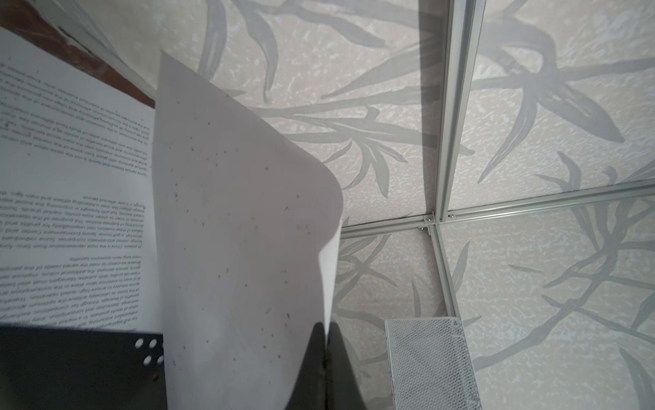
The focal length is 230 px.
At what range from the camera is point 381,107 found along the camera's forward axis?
37.8 cm

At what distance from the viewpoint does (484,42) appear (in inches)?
11.48

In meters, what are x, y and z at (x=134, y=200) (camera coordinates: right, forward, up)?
(-0.222, 0.266, 0.004)

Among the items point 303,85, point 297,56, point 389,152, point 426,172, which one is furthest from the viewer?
point 426,172

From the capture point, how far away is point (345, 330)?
0.719 m

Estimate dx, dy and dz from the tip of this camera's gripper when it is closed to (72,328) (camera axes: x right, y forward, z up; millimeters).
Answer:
(-224, 108, -52)

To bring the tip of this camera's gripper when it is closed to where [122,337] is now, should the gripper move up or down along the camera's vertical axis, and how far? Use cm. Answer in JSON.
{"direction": "down", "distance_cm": 7.6}

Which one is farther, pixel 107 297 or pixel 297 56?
pixel 297 56

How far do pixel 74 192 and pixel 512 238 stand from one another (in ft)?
2.886

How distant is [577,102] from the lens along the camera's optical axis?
374 mm

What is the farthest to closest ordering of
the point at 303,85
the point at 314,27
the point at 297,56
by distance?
the point at 303,85 > the point at 297,56 > the point at 314,27

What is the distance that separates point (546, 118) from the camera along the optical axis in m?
0.399

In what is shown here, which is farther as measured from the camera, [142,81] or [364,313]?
[364,313]

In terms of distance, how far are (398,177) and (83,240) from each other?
1.781 ft

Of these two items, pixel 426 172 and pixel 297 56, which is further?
pixel 426 172

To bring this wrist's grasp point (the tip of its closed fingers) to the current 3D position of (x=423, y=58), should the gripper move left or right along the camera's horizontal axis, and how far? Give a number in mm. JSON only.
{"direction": "right", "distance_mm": 132}

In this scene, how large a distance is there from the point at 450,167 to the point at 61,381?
0.568 metres

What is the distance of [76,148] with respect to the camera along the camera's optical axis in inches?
8.87

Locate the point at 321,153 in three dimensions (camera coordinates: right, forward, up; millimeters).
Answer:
(-10, 478, 97)

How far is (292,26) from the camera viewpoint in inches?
10.75

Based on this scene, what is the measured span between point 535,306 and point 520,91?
51.3 cm

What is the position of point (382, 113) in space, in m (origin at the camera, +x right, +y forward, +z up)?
(0.096, 0.391, 0.143)

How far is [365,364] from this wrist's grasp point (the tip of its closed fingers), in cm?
69.6

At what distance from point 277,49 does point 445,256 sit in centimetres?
63.6

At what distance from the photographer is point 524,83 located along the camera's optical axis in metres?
0.342

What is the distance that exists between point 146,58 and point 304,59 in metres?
0.203

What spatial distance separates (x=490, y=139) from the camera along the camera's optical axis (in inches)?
17.58
